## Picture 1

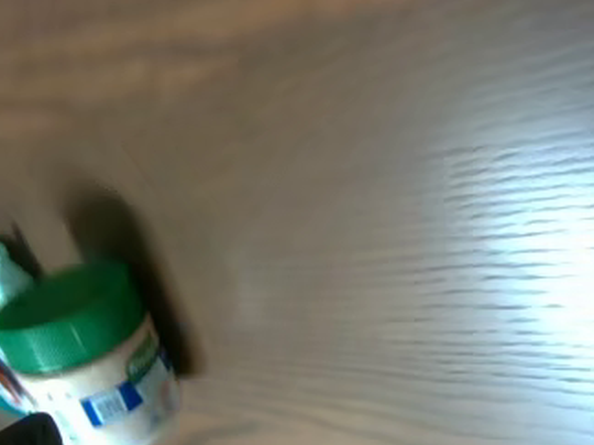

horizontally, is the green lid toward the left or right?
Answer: left
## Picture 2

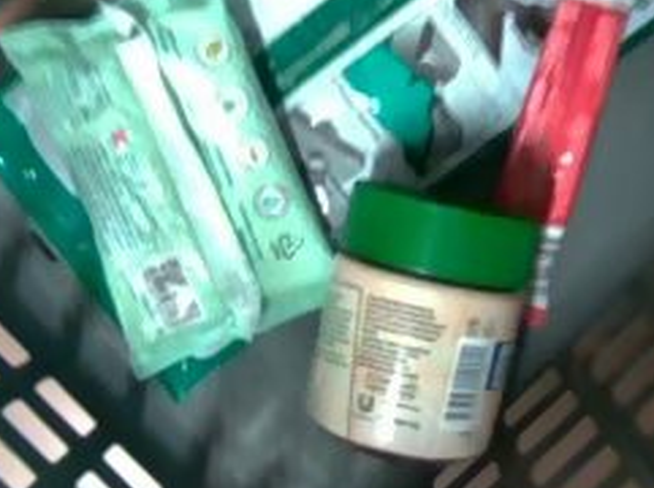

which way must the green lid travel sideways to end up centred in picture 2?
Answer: left
